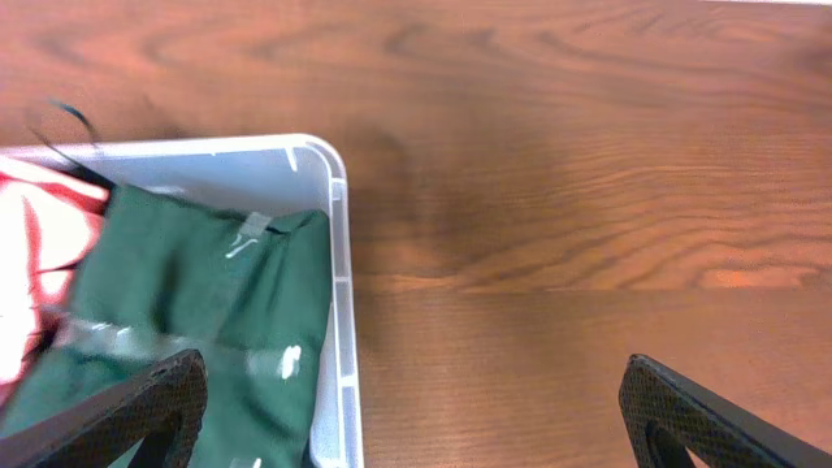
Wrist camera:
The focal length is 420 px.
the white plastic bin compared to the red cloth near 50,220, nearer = the red cloth
